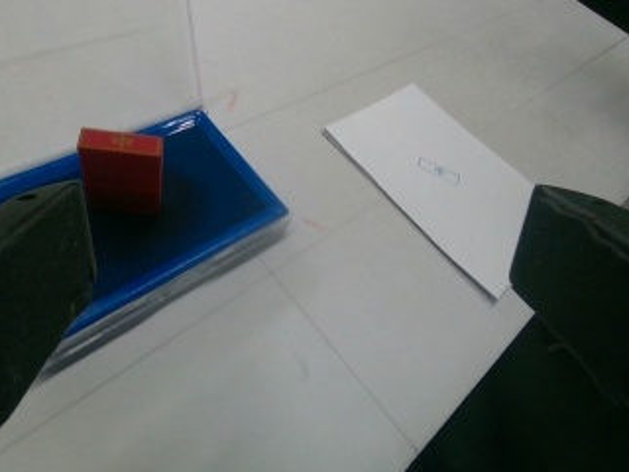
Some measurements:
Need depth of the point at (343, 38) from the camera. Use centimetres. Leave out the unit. 35.2
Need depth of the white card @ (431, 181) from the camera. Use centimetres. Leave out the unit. 29.1
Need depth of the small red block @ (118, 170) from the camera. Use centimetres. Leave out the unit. 17.4
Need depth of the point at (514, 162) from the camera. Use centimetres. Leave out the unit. 33.3
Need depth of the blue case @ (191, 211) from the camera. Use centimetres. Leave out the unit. 20.6
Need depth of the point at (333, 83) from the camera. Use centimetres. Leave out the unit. 31.7
